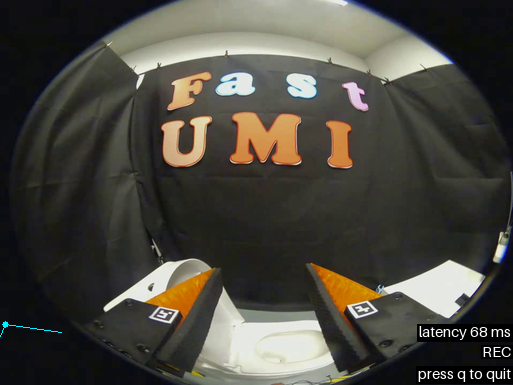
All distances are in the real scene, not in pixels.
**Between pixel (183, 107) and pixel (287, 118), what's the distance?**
Approximately 66.5 cm

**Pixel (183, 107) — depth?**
Approximately 94.4 cm

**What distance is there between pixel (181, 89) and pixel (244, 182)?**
Approximately 92.4 cm

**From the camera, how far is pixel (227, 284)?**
Approximately 101.5 cm

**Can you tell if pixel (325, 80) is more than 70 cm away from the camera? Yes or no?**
Yes

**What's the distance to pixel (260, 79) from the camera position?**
Approximately 96.3 cm

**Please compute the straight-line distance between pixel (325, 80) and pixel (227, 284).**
Approximately 184.2 cm

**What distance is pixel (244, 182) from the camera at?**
Approximately 91.7 cm

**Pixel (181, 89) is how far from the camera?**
Approximately 96.2 cm

